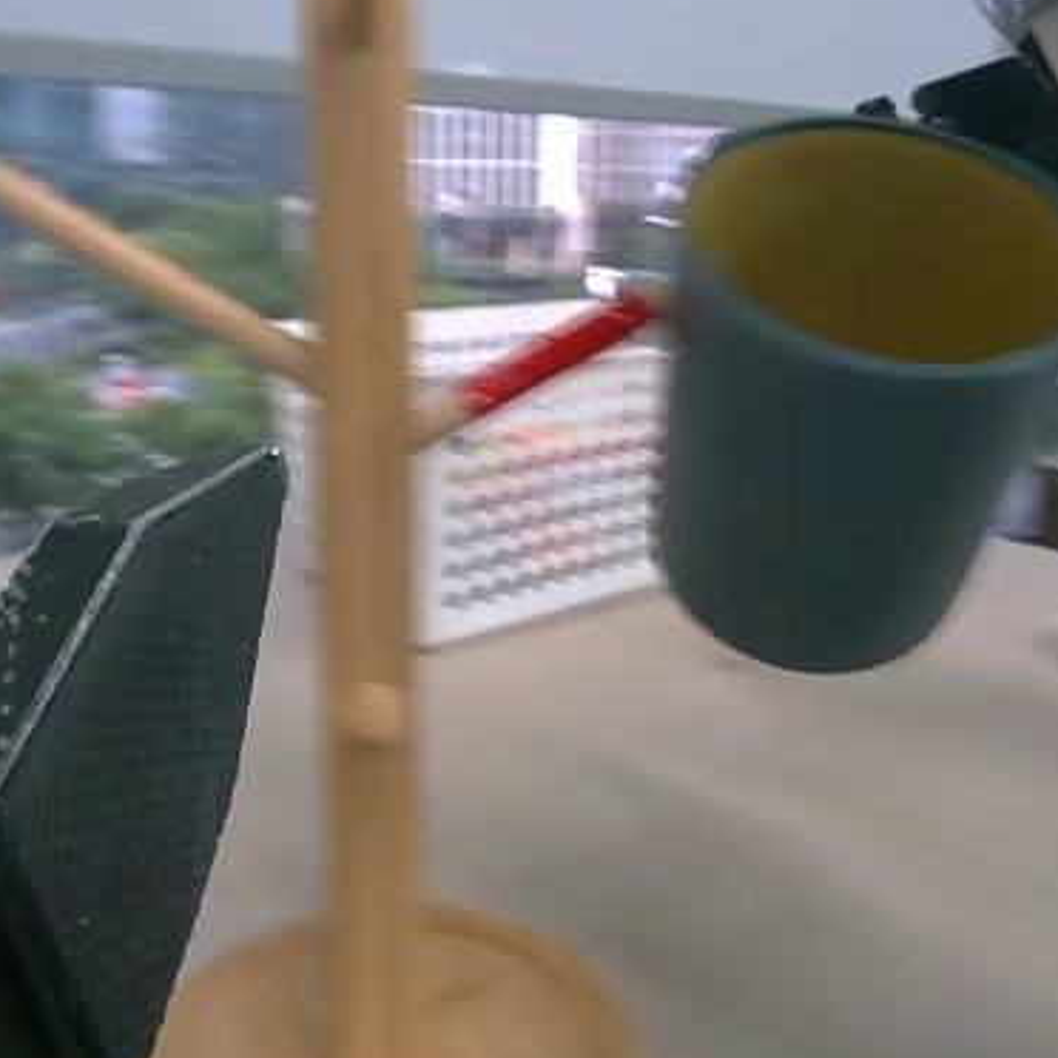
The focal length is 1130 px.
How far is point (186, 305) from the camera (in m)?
0.223
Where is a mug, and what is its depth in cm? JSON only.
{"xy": [871, 465], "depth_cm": 20.7}
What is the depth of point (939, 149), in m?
0.235
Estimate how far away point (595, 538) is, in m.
0.564
